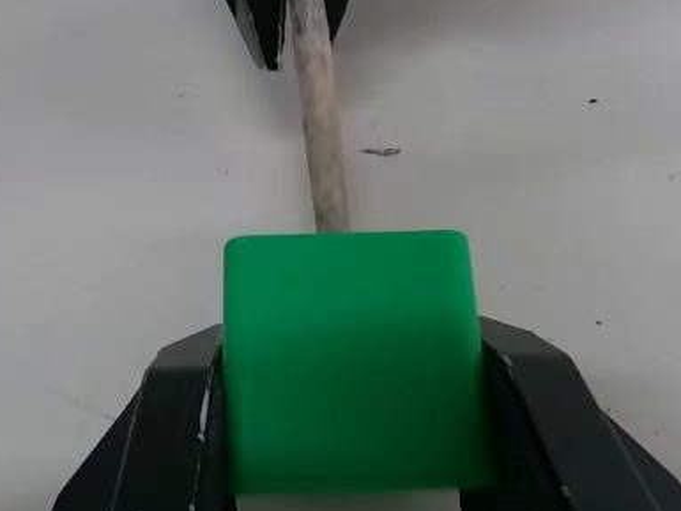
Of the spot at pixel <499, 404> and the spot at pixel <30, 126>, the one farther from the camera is the spot at pixel <30, 126>.
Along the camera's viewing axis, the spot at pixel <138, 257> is 10 centimeters out.
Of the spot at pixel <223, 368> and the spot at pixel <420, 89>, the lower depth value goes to the spot at pixel <223, 368>.
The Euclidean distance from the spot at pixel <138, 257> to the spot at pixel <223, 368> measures 3 centimeters.
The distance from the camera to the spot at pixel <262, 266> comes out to 8 centimeters.
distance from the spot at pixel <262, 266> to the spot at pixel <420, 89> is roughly 5 centimeters
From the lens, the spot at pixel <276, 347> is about 7 centimeters away.
